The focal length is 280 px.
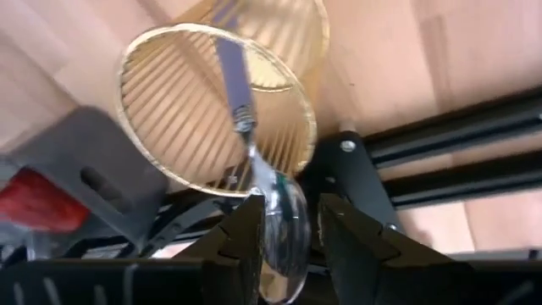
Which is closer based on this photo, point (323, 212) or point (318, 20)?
point (323, 212)

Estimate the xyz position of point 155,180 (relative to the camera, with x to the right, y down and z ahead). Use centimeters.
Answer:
(-12.2, 2.9, 29.7)

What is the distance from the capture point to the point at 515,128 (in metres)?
0.169

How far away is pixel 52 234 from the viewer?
0.322m

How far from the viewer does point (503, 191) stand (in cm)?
20.3

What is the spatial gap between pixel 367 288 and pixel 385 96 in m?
0.155

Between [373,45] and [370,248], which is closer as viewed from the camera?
[370,248]

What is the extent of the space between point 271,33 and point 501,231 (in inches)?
10.93

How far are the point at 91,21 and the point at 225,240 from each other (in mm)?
213

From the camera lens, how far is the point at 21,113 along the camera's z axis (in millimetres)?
282

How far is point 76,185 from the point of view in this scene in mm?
219

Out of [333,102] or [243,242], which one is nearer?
[243,242]

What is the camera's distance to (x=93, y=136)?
9.83 inches

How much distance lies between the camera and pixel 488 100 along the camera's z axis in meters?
0.180

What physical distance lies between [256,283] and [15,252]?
0.405 meters

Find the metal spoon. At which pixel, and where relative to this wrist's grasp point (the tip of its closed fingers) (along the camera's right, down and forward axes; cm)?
(241, 110), offset (-2.2, -3.8, 1.3)

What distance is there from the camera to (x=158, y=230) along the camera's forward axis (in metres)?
0.280

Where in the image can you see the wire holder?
(169,110)

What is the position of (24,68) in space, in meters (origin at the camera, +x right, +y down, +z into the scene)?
(-0.214, -0.076, 0.241)
